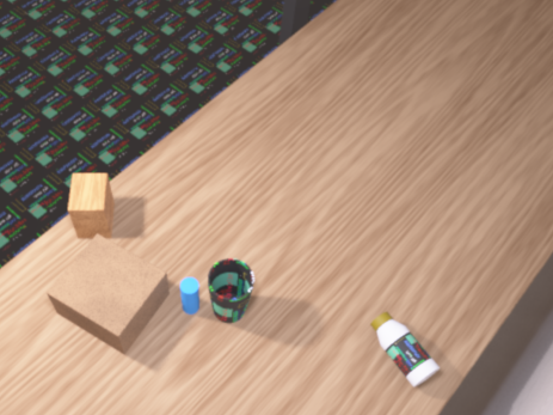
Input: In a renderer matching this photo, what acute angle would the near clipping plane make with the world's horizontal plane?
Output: 35 degrees
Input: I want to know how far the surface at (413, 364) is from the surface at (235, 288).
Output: 26.0 cm
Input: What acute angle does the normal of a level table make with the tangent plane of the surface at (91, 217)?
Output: 0 degrees
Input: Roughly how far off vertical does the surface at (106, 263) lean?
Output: 90 degrees
